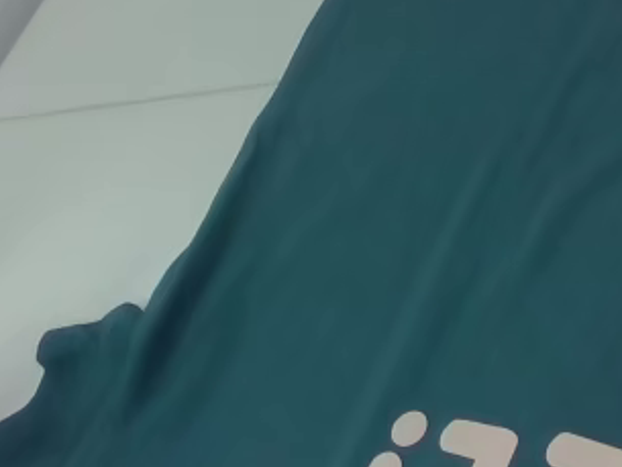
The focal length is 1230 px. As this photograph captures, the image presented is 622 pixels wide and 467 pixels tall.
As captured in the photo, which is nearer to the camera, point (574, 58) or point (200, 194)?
point (574, 58)

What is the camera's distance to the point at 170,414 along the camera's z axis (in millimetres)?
504

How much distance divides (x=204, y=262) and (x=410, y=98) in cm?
11.5

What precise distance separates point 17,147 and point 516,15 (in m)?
0.388

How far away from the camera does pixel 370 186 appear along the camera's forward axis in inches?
20.18

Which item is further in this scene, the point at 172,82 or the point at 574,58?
the point at 172,82

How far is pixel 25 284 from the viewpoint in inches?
26.23

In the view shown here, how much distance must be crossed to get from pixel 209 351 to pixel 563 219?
0.535 feet

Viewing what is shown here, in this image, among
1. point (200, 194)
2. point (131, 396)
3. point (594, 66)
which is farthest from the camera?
point (200, 194)

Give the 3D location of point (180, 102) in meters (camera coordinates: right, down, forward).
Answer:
(-0.072, -0.072, 0.675)

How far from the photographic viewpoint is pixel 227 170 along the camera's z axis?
1.966ft

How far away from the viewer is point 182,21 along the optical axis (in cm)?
73.7

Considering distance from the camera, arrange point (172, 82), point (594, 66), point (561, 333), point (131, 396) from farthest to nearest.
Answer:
point (172, 82), point (131, 396), point (594, 66), point (561, 333)

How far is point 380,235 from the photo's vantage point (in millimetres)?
488

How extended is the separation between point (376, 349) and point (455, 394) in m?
0.046

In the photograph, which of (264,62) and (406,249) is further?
(264,62)

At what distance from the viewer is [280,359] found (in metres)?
0.482

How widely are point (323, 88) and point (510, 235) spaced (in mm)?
170

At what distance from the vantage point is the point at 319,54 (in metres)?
0.601

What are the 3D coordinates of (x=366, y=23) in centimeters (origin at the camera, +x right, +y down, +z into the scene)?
(2.6, -10.1, 59.2)

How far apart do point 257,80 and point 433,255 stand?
205 mm

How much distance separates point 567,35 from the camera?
488 millimetres

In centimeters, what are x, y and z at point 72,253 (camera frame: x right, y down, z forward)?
(-12.7, 1.1, 65.2)
